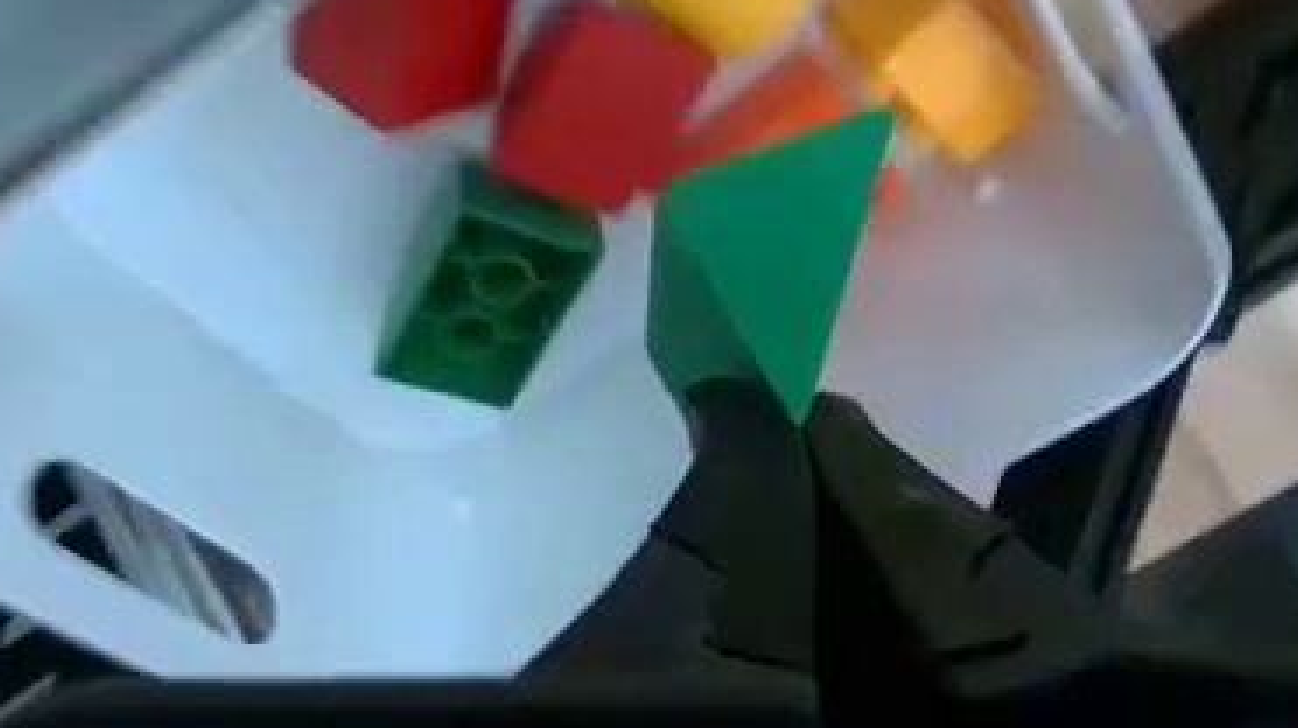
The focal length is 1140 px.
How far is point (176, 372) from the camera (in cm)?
22.1
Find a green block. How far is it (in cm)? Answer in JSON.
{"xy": [505, 257], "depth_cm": 22.3}
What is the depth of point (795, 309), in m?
0.105
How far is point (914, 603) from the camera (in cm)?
6.6
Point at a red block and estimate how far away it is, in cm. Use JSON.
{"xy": [404, 33], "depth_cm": 20.5}
